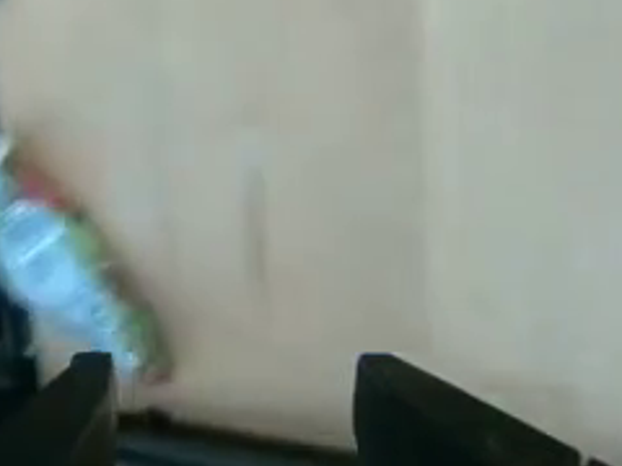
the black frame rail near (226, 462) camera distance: 34.7 centimeters
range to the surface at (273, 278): 32.8 centimeters
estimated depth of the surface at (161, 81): 32.1 centimeters
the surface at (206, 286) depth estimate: 34.1 centimeters
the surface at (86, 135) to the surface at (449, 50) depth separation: 6.3 centimeters
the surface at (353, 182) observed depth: 30.5 centimeters
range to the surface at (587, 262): 28.4 centimeters
